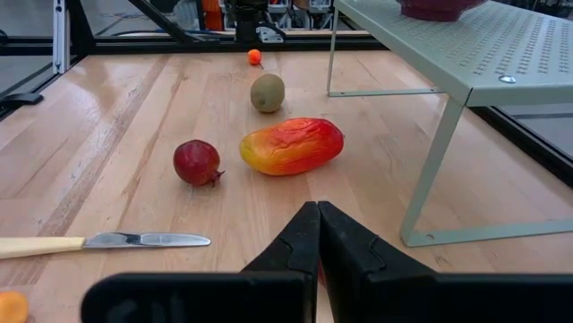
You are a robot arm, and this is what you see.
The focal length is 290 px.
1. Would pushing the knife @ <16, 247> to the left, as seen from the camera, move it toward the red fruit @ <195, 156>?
no
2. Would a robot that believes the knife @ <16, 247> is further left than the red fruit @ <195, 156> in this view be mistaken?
no
